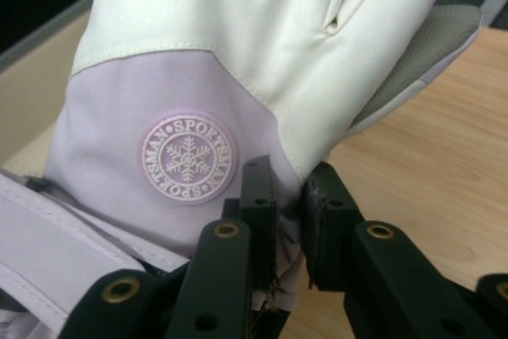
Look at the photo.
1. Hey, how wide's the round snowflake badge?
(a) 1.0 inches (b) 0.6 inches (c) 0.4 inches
(a) 1.0 inches
